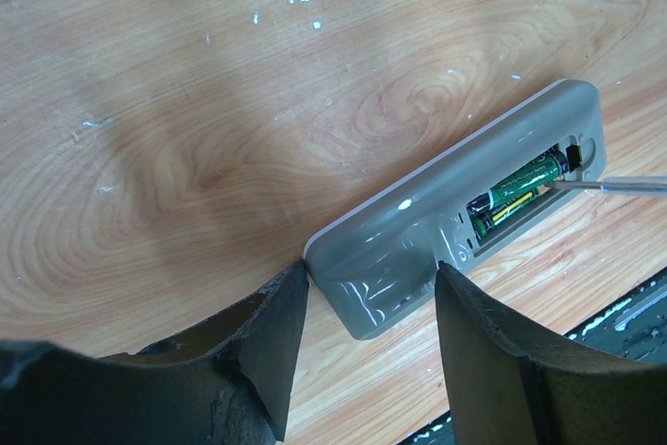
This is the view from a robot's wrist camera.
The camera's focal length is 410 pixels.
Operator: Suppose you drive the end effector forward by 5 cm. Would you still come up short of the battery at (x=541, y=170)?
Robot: No
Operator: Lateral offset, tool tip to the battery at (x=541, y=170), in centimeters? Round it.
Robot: 7 cm right
